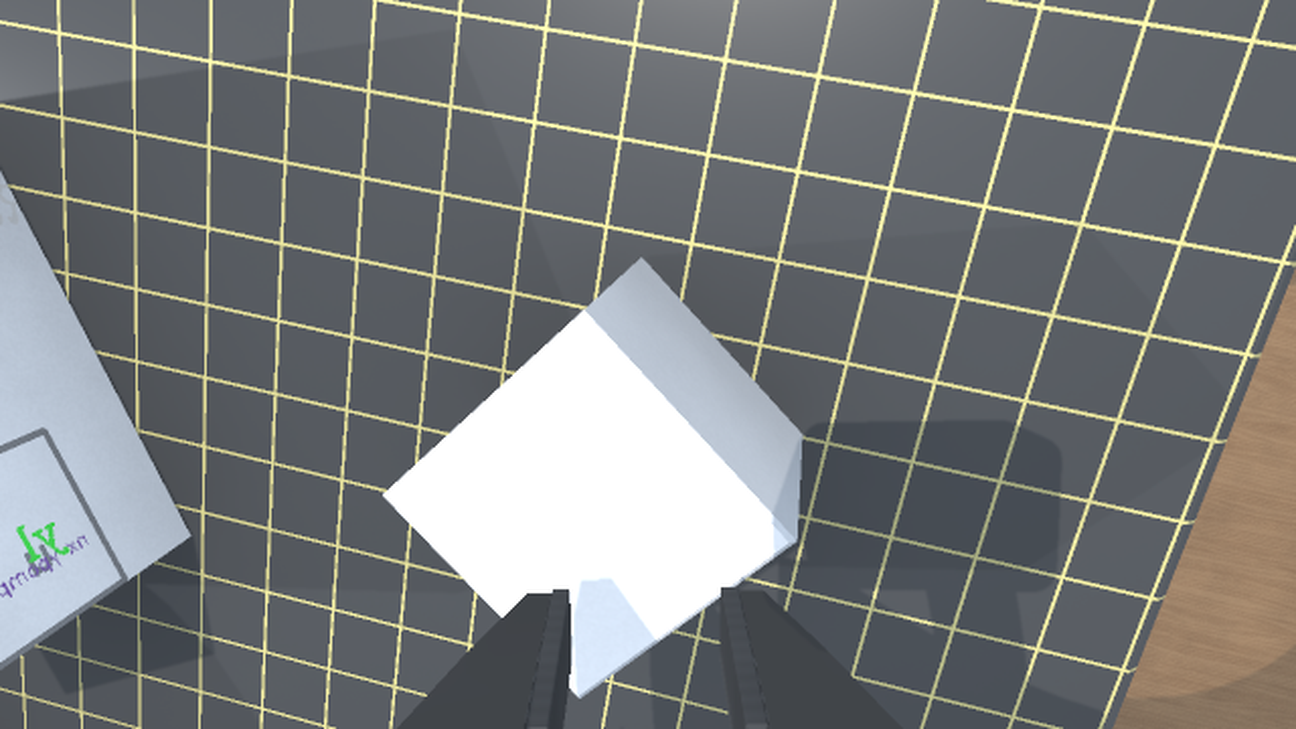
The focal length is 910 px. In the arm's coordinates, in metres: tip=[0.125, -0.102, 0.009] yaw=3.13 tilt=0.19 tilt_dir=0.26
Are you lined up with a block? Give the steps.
Block: pixel (614, 476)
Going straight down, the gripper lands at: (665, 563)
Gap right in the image ≈ -0.007 m
Gap up in the image ≈ 0.014 m
Image right, in the arm's axes = (cos(yaw), sin(yaw)) = (cos(3.13), sin(3.13)) = (-1.000, 0.012)
Image up, in the arm's axes = (-sin(yaw), cos(yaw)) = (-0.012, -1.000)
Move = gap right · image right + gap up · image up = -0.007 · (-1.000, 0.012) + 0.014 · (-0.012, -1.000) = (0.007, -0.014) m
Goal = tip + move = (0.125, -0.102) + (0.007, -0.014) = (0.132, -0.116) m
Length of the move = √(0.007² + (-0.014)²) = 0.016 m
Lined up (within 0.02 m)? 0.016 < 0.02, so yes
